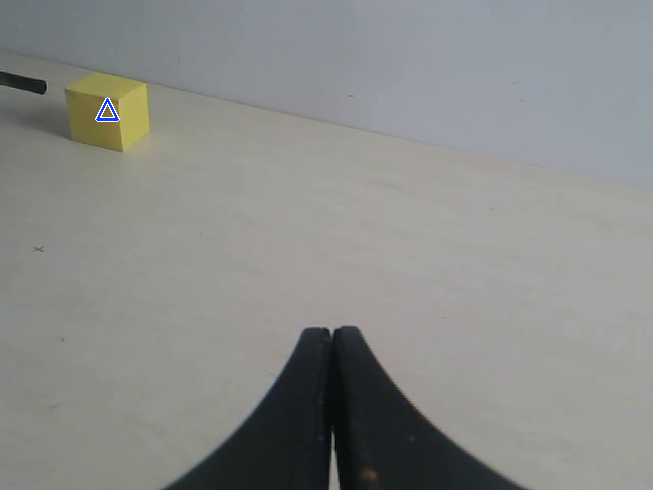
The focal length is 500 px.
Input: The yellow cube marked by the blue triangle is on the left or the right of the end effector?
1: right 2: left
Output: 2: left
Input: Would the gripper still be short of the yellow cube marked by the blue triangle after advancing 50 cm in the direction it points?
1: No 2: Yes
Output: 1: No
